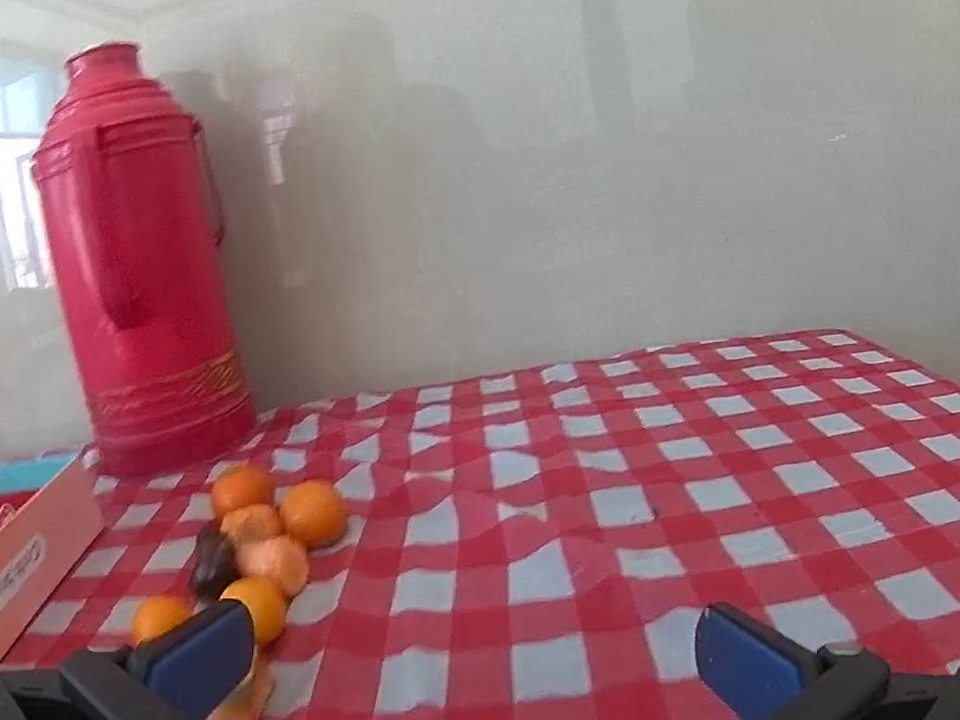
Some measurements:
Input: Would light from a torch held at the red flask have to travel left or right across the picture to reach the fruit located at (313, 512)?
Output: right
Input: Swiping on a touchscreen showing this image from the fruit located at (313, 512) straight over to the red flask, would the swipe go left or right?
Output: left
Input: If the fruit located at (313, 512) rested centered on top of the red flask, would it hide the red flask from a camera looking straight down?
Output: no
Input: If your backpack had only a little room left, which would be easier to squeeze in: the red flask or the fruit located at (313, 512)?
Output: the fruit
